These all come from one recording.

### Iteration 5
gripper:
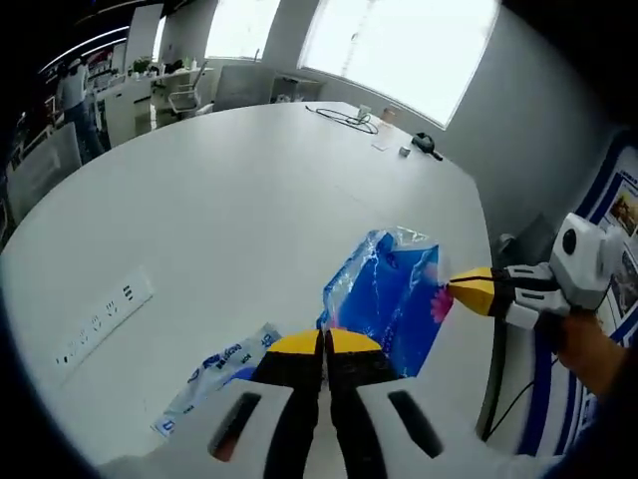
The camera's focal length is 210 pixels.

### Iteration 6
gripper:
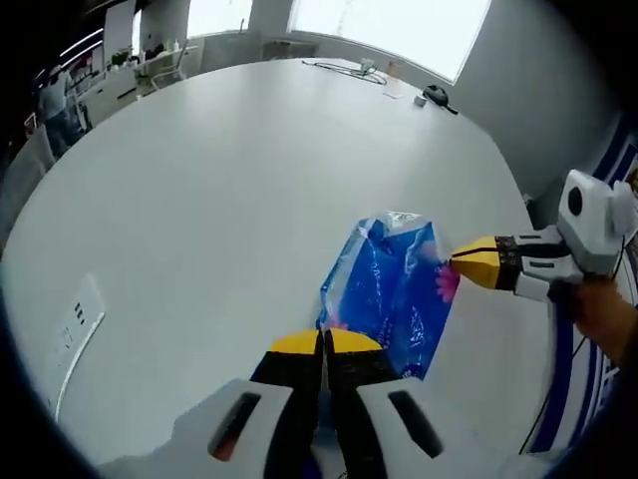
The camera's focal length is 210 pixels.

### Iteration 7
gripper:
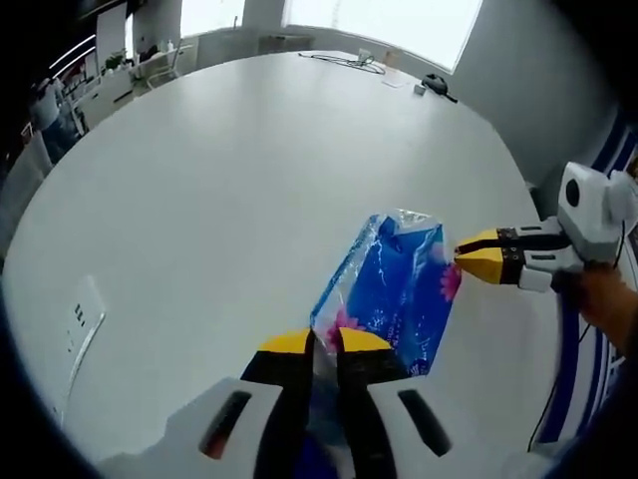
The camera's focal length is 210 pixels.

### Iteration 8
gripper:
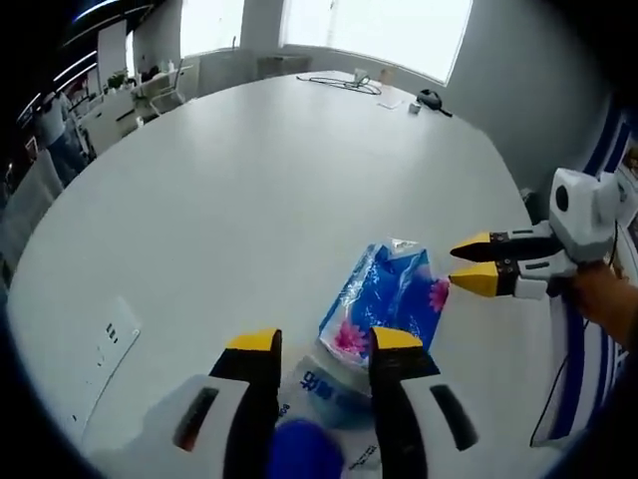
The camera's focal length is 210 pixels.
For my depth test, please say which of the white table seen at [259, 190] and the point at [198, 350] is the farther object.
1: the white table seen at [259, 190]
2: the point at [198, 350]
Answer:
1
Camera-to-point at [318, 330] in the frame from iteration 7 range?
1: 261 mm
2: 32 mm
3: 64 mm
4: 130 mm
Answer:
4
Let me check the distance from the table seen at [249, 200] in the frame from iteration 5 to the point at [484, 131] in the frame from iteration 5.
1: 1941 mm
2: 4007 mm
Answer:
1
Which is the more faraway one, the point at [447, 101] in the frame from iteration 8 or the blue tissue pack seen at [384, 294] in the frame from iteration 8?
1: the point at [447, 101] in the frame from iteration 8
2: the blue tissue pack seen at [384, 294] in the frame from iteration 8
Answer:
1
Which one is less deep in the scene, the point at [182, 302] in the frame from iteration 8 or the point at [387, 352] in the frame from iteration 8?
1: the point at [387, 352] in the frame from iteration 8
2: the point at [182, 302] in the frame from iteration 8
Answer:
1
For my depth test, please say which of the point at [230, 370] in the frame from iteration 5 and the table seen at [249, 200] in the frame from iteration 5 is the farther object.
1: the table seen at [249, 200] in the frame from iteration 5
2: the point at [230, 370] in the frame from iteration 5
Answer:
1
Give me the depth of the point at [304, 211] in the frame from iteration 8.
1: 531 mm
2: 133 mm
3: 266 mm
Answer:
3
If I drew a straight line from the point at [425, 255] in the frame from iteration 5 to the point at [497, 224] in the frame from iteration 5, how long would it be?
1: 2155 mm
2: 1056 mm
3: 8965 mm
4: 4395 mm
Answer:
1
